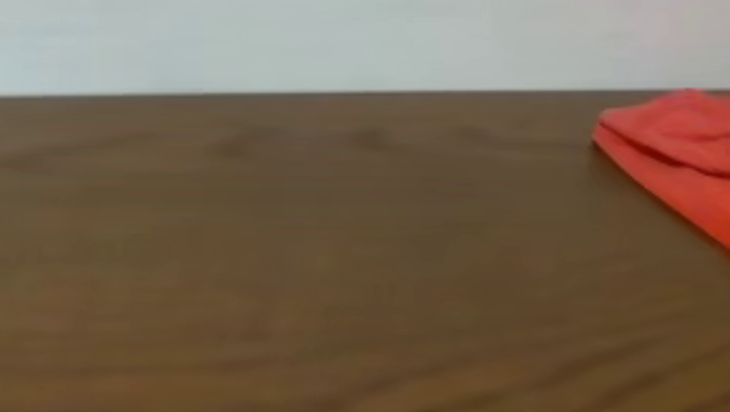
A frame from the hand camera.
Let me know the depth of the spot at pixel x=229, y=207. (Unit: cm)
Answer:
47.0 cm
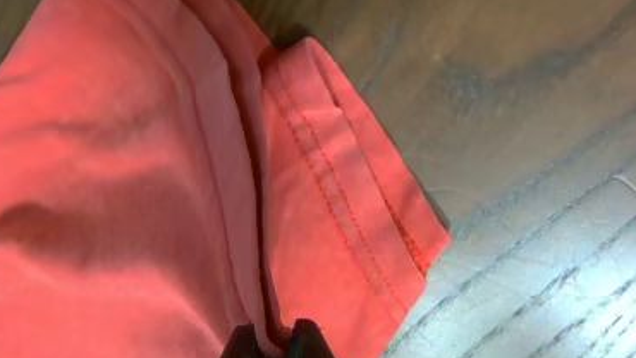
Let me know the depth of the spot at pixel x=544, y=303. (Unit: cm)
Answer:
20.1 cm
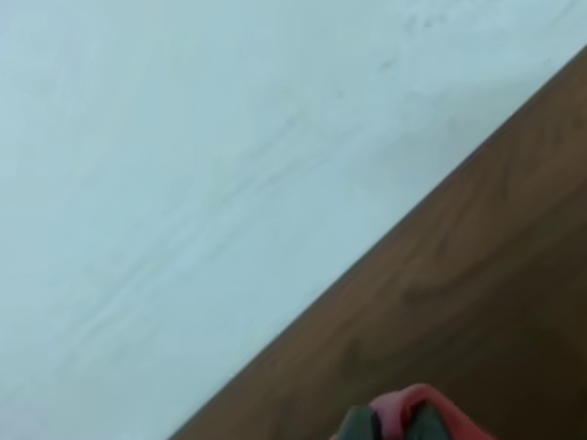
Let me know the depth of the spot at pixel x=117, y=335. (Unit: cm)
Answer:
47.1 cm
